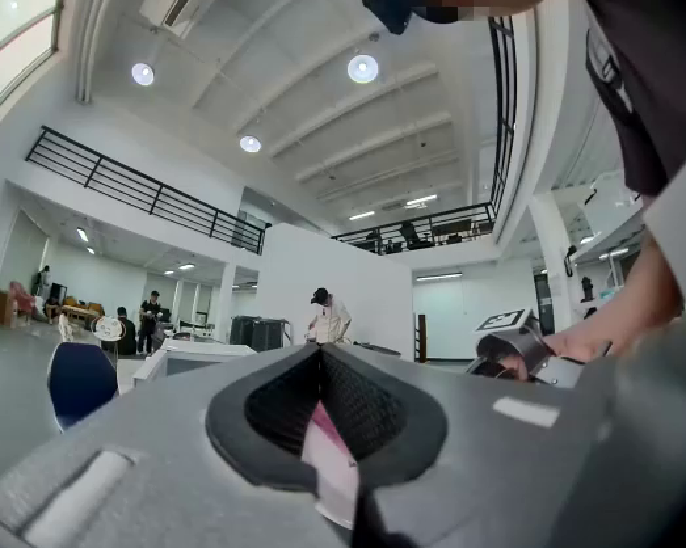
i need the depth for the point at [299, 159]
5.239 m
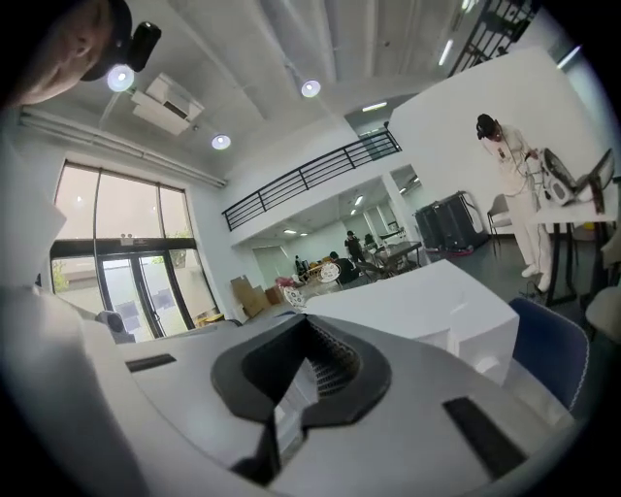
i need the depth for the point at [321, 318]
0.097 m
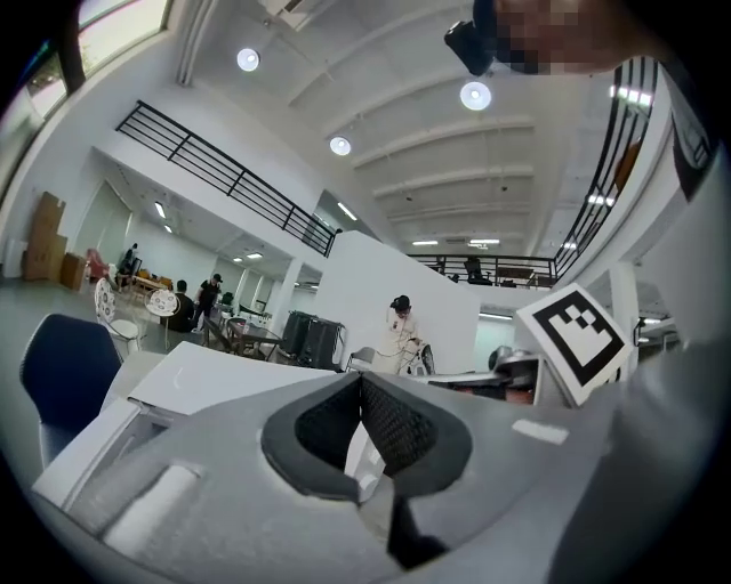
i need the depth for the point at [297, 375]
0.396 m
